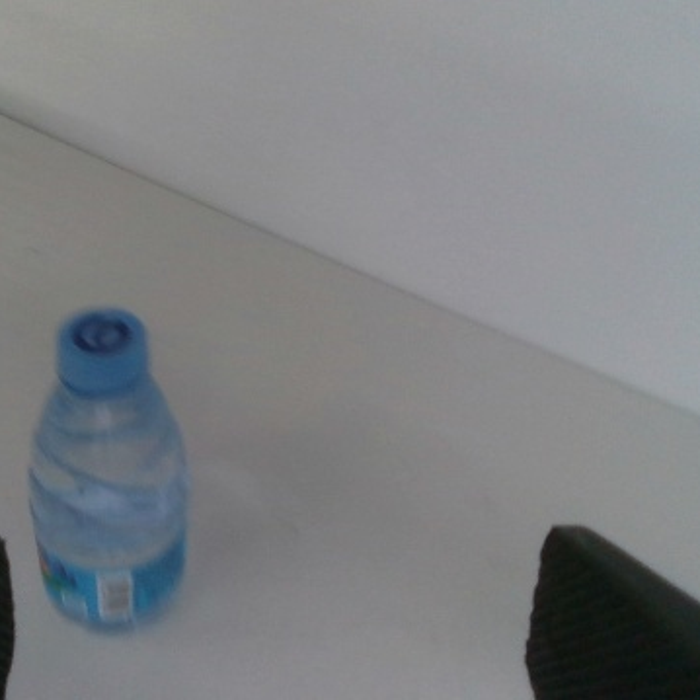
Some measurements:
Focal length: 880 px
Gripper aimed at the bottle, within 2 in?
No.
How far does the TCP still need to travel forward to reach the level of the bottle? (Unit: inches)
7.2 in.
